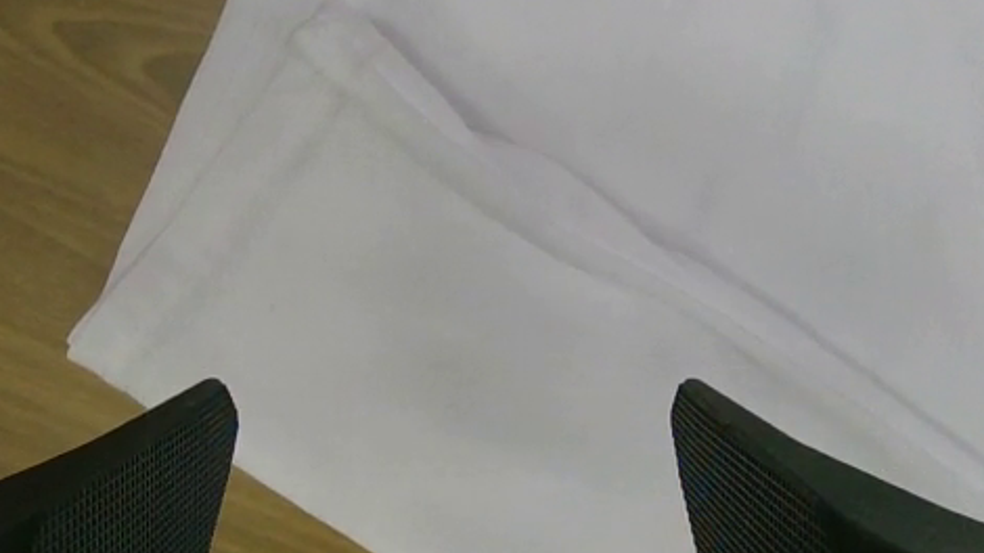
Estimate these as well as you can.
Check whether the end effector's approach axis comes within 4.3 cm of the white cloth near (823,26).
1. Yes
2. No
2. No
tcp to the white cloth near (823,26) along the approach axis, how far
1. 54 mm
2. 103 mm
2. 103 mm
